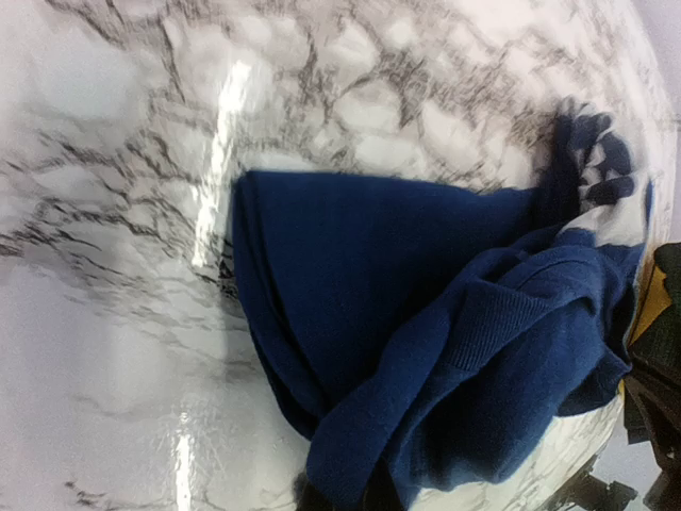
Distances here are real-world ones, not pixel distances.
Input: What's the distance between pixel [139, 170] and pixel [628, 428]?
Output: 597 millimeters
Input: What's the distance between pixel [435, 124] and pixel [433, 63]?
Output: 26 millimeters
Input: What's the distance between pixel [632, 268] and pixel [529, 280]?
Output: 85 millimeters
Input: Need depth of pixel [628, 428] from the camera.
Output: 365 millimeters
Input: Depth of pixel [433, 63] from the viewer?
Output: 128 millimeters
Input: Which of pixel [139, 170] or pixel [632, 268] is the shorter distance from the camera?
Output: pixel [139, 170]
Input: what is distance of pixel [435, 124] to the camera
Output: 134 millimeters
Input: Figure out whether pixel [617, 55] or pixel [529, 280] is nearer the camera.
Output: pixel [529, 280]
